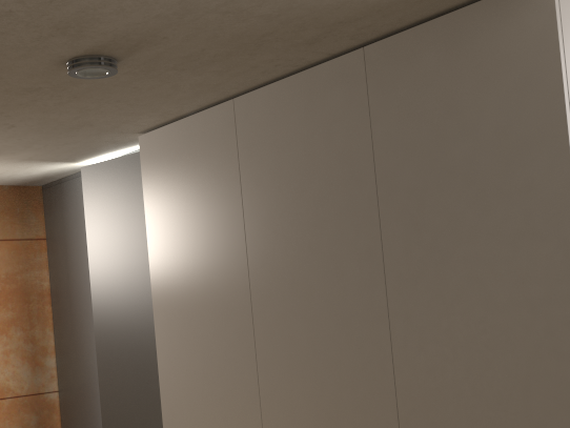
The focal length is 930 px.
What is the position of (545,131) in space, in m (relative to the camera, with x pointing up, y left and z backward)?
(0.24, -0.78, -2.80)

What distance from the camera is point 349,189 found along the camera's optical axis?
11.3 feet

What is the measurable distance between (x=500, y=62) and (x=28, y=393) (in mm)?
3936

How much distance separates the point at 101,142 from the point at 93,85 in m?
1.14

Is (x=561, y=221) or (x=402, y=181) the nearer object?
(x=561, y=221)

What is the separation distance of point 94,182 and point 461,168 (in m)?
2.70

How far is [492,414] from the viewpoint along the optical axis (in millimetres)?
2939

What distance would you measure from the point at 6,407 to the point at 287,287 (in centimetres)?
271

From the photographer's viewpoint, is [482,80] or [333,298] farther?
[333,298]

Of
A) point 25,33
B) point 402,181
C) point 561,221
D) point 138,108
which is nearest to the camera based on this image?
point 561,221

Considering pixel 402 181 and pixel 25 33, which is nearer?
pixel 25 33

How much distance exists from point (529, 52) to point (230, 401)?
2.02m

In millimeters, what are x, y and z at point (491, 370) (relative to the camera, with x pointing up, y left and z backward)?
(-499, -659, -2943)

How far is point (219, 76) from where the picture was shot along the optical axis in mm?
3682

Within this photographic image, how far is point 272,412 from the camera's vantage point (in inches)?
150

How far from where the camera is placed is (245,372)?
13.0ft

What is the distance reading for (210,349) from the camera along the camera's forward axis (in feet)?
13.6

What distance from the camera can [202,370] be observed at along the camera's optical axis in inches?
166

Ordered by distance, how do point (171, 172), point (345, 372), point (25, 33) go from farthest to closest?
1. point (171, 172)
2. point (345, 372)
3. point (25, 33)

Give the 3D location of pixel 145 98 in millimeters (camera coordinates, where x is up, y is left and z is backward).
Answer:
(479, 580, -3929)

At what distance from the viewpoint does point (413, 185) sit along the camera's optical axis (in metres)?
3.20

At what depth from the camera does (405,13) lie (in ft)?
10.2

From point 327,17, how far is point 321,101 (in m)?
0.55
